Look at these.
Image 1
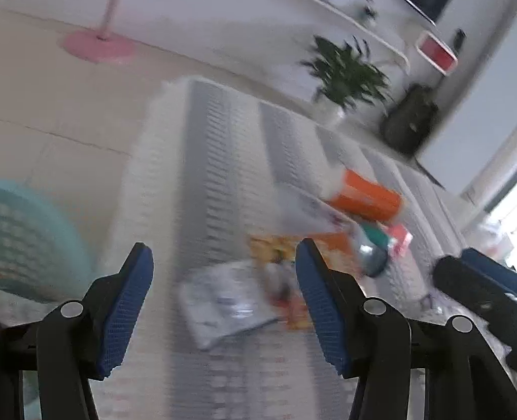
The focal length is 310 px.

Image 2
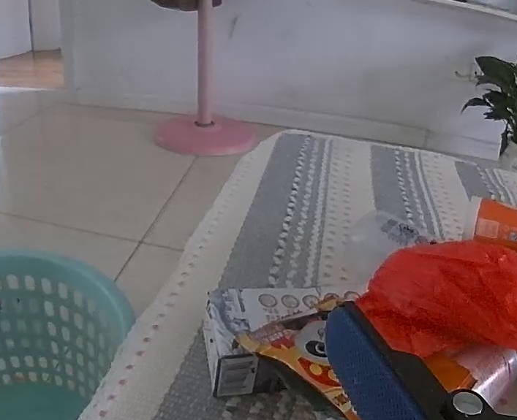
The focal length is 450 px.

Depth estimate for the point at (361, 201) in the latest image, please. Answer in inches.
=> 18.3 in from the camera.
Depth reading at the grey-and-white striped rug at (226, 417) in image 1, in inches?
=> About 7.3 in from the camera.
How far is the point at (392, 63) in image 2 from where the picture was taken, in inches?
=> Somewhere near 63.8 in.
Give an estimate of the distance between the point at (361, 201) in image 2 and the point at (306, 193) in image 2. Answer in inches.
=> About 2.3 in apart.
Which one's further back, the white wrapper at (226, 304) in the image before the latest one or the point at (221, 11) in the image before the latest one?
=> The point at (221, 11) in the image before the latest one lies farther out.
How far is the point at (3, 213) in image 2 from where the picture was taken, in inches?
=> Looks like 42.2 in.
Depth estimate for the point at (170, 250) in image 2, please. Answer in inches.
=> It's about 40.3 in away.
